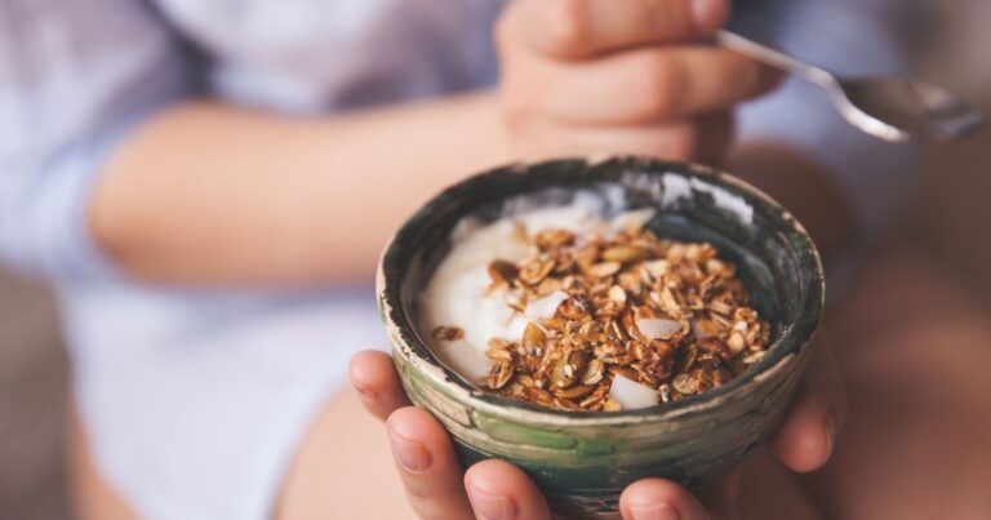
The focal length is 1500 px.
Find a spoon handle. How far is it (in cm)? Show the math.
Location: (776, 58)
Edge pixels: (716, 35), (836, 85)
Apparent size = √((836 - 716)² + (85 - 35)²) = 130 px
True size ≈ 4.2 cm
Distance = focal length · true size / apparent size = 1500 · 4.2 / 130 = 48.5 cm
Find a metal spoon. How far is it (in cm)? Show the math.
Location: (875, 98)
Edge pixels: (715, 39), (976, 129)
Apparent size = √((976 - 715)² + (129 - 39)²) = 276 px
True size ≈ 8.9 cm
Distance = focal length · true size / apparent size = 1500 · 8.9 / 276 = 48.4 cm
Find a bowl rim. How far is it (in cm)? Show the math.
Location: (596, 418)
Edge pixels: (383, 318), (821, 283)
Apparent size = √((821 - 383)² + (318 - 283)²) = 439 px
True size ≈ 10.7 cm
Distance = focal length · true size / apparent size = 1500 · 10.7 / 439 = 36.6 cm
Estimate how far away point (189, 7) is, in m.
0.566
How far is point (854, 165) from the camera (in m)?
0.588
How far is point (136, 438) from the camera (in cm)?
55.6
